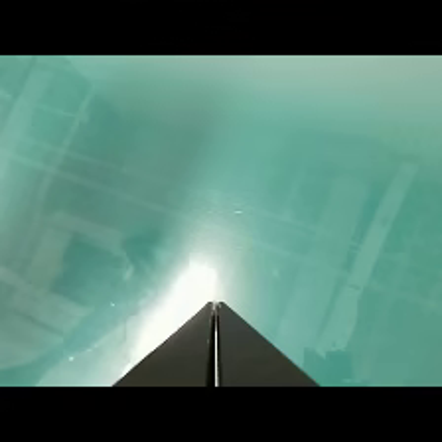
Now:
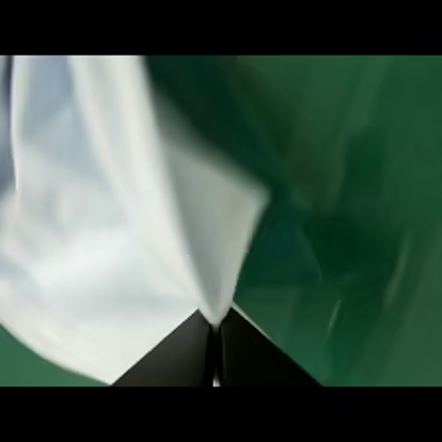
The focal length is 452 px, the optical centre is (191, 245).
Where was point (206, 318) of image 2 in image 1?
on the gripper
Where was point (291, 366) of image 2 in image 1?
on the gripper
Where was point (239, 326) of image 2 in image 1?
on the gripper
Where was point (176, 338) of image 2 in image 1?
on the gripper
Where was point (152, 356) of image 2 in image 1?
on the gripper
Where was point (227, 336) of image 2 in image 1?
on the gripper
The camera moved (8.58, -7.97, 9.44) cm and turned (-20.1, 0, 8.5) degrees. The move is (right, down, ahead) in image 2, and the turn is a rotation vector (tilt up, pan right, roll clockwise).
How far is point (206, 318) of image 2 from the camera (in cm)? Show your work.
Same point in image 1: it moves with the camera, so can't triangulate
Estimated depth ≈ 14.9 cm
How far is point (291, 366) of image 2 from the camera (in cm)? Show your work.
Same point in image 1: it moves with the camera, so can't triangulate
Estimated depth ≈ 11.4 cm
